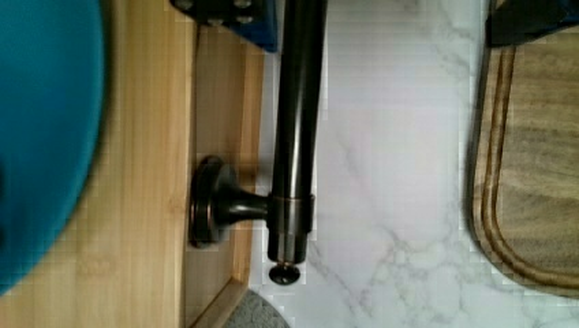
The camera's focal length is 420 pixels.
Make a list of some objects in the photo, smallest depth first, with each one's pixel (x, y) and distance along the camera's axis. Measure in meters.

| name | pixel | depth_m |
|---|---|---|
| wooden drawer | [179, 92] | 0.181 |
| teal plate | [52, 53] | 0.184 |
| dark bronze drawer handle | [217, 200] | 0.219 |
| wooden cutting board | [526, 189] | 0.270 |

